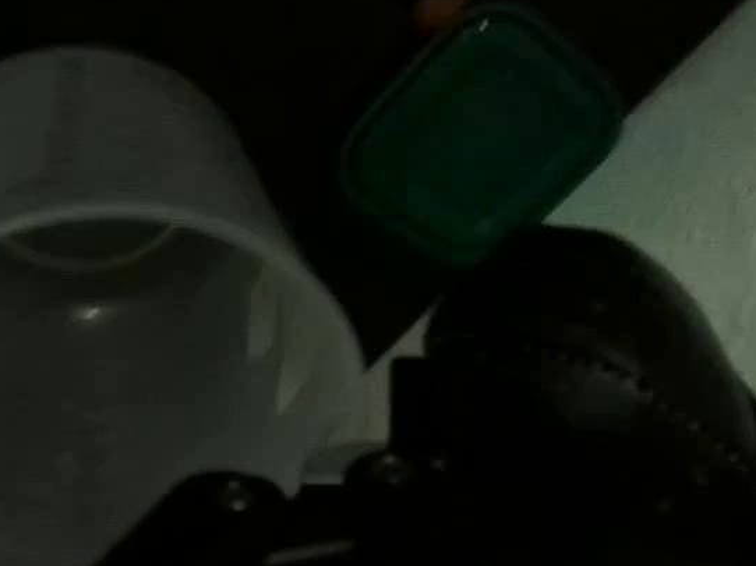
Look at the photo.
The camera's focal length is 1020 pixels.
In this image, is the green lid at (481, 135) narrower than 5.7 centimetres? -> No.
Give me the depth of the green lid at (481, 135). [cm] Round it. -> 37 centimetres from the camera.
